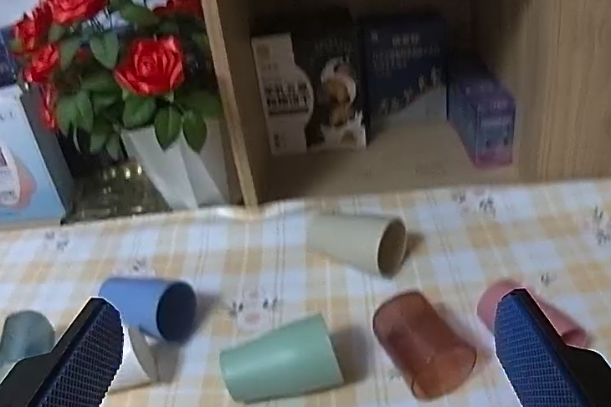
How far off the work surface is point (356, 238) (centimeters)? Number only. 5.4
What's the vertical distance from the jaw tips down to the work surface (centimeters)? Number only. 32.7
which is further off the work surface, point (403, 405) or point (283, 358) point (283, 358)
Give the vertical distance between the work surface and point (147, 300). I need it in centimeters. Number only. 6.5
